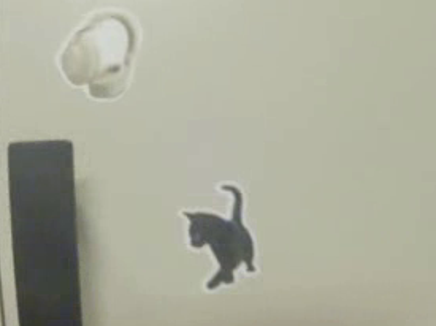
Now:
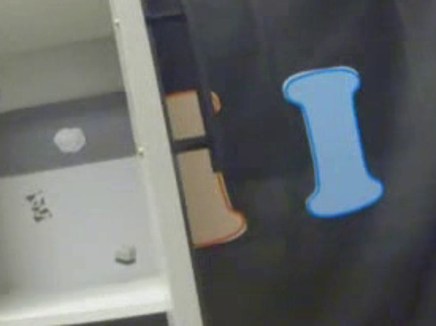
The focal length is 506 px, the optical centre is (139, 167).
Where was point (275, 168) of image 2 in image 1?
hidden
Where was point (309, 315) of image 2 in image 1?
out of view
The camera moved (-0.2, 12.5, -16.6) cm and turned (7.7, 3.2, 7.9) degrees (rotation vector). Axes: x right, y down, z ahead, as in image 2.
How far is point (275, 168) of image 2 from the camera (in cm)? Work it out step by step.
In image 1: hidden, so can't triangulate
Depth ≈ 87.0 cm
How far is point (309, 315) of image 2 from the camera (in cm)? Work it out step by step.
In image 1: out of view, so can't triangulate
Depth ≈ 85.6 cm
